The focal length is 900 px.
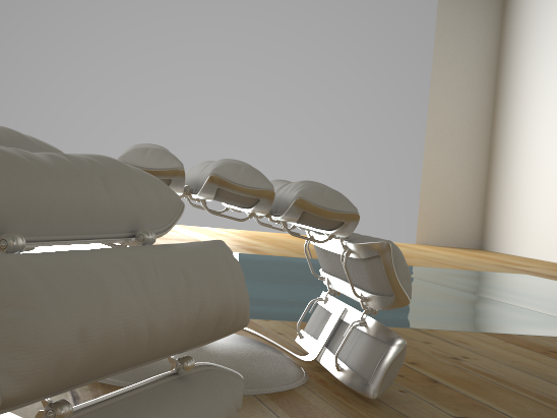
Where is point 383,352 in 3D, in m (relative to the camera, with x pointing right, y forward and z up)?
(0.19, 1.67, -0.26)

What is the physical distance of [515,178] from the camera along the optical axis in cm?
800

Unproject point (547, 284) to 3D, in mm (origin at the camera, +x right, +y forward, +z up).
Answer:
(1440, 4992, -403)

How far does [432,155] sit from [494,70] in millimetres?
988

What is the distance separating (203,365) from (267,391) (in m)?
0.55

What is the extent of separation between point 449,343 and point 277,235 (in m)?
4.97

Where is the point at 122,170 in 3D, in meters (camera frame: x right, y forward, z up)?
(-0.19, 1.08, 0.05)

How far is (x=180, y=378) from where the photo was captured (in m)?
1.07

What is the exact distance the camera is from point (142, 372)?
5.31 feet

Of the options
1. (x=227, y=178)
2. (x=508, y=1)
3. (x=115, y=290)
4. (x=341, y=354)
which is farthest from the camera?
(x=508, y=1)

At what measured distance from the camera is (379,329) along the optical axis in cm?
170

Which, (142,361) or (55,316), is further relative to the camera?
(142,361)

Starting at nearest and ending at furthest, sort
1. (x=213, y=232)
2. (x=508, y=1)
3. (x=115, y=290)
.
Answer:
(x=115, y=290), (x=213, y=232), (x=508, y=1)

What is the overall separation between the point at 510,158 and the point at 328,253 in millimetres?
6461

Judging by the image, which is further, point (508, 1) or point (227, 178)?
point (508, 1)

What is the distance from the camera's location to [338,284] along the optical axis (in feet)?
6.40

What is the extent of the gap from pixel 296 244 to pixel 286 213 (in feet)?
15.7

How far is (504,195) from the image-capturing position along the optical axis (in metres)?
8.16

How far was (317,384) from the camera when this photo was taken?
1.79 meters

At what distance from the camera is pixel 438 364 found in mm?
2163

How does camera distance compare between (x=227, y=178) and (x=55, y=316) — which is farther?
(x=227, y=178)

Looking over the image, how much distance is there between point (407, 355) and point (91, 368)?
5.09 ft

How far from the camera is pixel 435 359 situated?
223 centimetres
